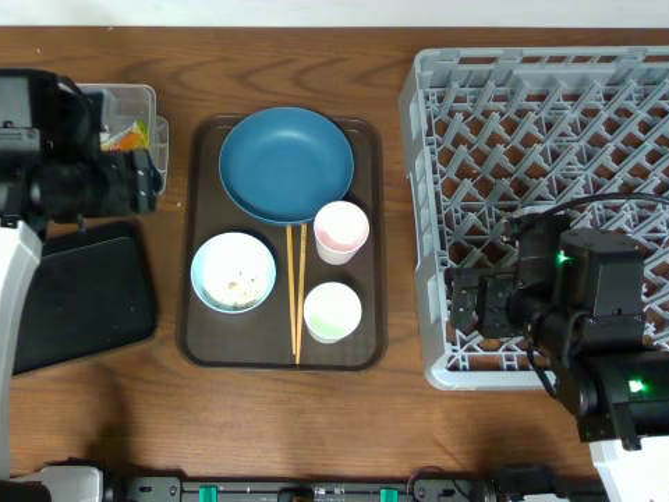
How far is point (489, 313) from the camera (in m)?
0.63
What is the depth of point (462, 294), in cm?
64.1
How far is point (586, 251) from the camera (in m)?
0.50
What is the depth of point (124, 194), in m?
0.63
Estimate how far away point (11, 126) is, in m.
0.52
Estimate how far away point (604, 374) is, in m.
0.47
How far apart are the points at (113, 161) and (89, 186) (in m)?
0.04
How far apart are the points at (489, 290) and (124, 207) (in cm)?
36.8
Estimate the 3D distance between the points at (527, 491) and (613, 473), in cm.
23.0
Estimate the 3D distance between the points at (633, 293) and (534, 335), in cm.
10.4
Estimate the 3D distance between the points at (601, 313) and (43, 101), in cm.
48.7
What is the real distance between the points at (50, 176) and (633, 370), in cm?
46.7
